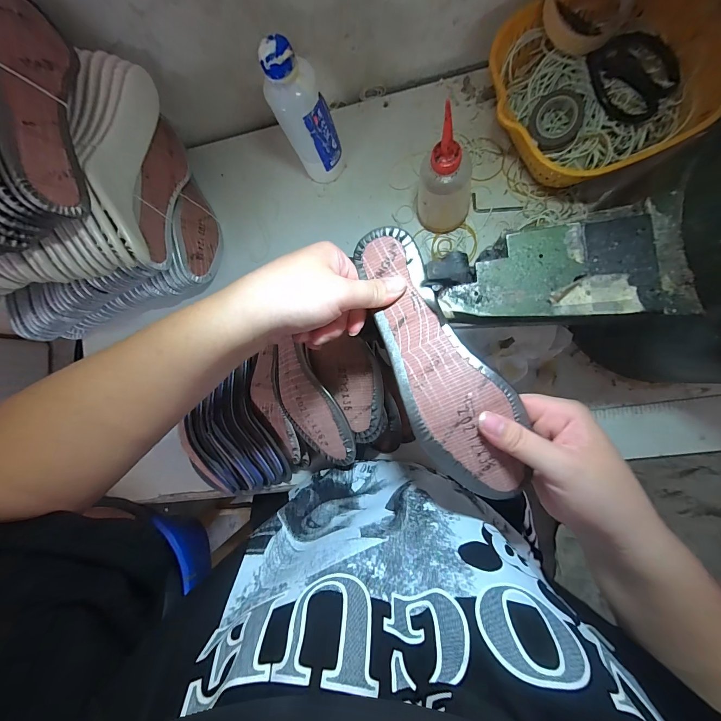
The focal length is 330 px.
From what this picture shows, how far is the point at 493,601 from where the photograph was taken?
0.199 m

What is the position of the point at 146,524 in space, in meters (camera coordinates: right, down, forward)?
(-0.322, 0.247, 0.501)

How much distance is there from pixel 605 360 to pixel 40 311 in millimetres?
695

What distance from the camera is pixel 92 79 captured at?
31.6 cm

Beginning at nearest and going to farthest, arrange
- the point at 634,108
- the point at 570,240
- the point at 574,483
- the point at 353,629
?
the point at 353,629 → the point at 574,483 → the point at 570,240 → the point at 634,108

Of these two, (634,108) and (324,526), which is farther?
(634,108)

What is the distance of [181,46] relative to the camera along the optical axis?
1.184ft

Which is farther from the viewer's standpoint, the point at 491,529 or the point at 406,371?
the point at 491,529

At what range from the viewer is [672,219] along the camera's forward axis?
0.236 m

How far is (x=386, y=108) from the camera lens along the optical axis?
17.78 inches

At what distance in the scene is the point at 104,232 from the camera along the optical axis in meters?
0.295

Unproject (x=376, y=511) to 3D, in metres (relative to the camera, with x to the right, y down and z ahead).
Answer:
(0.014, 0.132, 0.291)

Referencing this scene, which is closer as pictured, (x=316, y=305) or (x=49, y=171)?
(x=316, y=305)

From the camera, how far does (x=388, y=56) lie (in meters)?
0.414

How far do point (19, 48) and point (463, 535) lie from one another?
49.9 centimetres

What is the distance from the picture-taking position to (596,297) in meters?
0.243

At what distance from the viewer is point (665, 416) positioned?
397 mm

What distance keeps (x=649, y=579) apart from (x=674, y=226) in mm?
238

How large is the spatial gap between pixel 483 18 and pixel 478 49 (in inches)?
1.27

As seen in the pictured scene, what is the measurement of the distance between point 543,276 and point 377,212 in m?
0.279

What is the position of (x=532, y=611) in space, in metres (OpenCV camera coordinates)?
(0.102, 0.149, 0.197)

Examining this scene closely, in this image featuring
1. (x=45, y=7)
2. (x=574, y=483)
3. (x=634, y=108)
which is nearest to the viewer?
(x=574, y=483)

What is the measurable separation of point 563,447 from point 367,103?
0.486m
